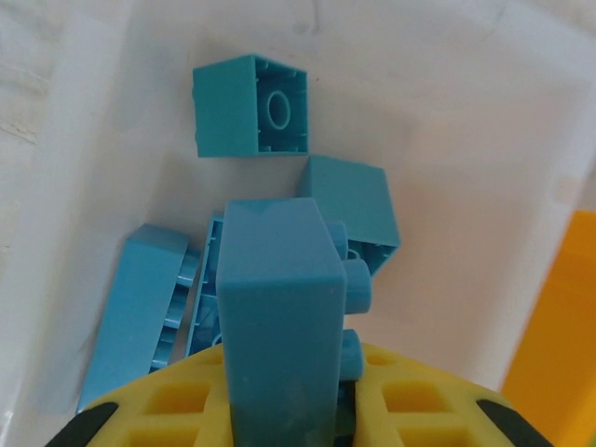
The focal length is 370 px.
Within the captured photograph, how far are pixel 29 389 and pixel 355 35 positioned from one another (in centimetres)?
20.0

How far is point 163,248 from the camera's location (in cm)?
12.0

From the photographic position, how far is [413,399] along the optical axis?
0.225 ft

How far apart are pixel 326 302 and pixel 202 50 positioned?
4.86 inches

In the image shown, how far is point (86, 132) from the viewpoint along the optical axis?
13.9 centimetres

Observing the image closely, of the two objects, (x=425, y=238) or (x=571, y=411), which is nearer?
(x=571, y=411)

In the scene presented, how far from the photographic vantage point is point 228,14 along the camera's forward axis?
0.464 ft

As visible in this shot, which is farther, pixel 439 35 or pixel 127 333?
pixel 439 35

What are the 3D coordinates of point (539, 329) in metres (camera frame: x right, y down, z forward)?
(0.086, 0.036, 0.126)

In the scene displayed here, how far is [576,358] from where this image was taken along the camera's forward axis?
111 millimetres

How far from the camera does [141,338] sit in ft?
0.40

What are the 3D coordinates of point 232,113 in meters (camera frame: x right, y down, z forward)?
(-0.020, -0.037, 0.122)

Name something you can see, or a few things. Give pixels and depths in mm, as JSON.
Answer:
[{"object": "orange bin", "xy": [559, 326], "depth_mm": 120}, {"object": "white bin", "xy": [84, 140], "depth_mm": 139}, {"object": "blue brick", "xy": [279, 307], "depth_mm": 56}]

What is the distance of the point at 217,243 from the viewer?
0.438 feet

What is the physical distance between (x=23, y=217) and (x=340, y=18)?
148 mm

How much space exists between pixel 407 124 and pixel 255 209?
0.367 feet

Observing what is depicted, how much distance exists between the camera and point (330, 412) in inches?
2.60

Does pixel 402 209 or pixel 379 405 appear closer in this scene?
pixel 379 405
